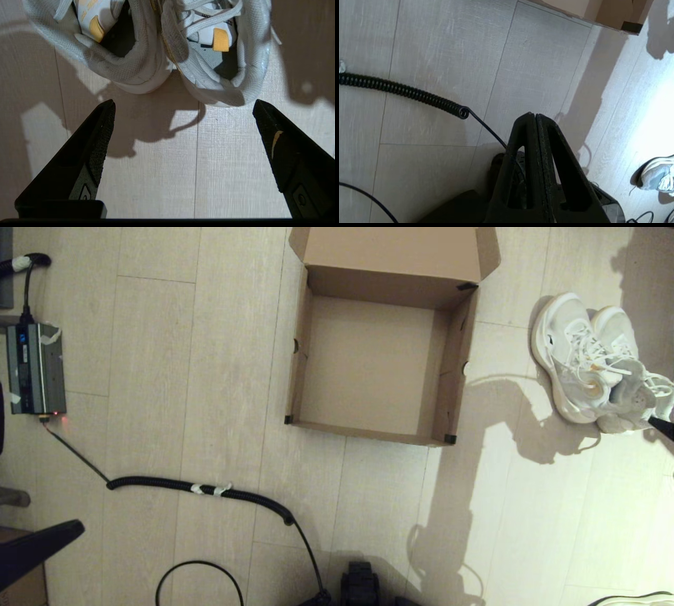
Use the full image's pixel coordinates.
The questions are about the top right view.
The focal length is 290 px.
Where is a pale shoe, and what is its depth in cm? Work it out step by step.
Position in the image: (668, 177)
Endpoints: (669, 156), (669, 195)
Size in pixels = 195 - 156 = 39 px
True size ~ 14.1 cm
Distance = focal length * true size / size in pixels = 290 * 14.1 / 39 = 104.8 cm
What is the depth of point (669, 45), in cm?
80.4
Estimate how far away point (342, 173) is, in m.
0.55
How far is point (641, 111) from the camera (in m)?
0.88
